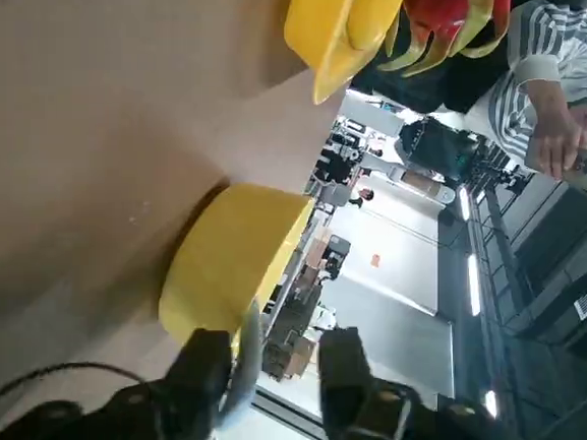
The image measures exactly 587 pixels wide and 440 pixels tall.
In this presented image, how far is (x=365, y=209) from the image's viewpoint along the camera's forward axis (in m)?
6.74

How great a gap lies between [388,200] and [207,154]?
7.00m

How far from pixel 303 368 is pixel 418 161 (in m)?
1.87

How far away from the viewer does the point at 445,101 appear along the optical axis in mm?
1109

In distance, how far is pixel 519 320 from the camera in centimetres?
456.1

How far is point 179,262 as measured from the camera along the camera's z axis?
0.19m

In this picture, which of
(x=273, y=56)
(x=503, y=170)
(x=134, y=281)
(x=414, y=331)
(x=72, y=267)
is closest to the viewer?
(x=72, y=267)

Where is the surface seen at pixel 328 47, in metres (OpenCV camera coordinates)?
(0.016, -0.078, 0.176)

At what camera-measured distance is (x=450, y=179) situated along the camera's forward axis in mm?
2077

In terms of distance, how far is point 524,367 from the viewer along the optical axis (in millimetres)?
4399

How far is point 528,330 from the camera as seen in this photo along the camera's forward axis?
4.41m

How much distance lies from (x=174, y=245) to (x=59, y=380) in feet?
0.24

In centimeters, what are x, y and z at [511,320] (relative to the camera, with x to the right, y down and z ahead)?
(267.8, 123.8, 473.8)

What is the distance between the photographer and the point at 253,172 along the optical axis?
28.0 centimetres

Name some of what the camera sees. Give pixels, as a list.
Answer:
- handle [241,363]

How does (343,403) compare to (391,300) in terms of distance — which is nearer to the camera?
(343,403)

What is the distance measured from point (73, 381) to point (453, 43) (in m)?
0.30

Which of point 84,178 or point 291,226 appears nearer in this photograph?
point 84,178
